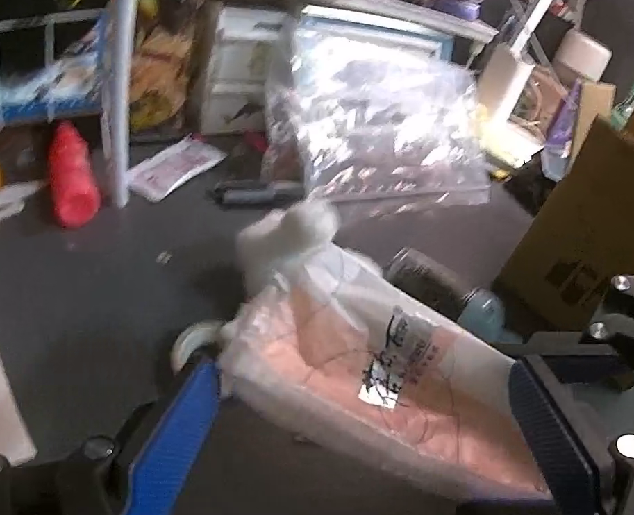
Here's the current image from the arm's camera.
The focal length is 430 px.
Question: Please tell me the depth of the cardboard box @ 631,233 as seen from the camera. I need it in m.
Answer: 0.227 m.

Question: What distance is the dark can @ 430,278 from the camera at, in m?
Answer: 0.273 m.

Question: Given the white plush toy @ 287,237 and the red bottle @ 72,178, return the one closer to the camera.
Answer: The white plush toy.

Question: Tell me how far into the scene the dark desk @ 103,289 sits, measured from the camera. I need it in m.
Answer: 0.242 m.

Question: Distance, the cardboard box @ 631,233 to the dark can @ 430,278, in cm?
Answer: 14.5 cm.

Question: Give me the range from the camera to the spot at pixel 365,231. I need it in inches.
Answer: 13.4 in.

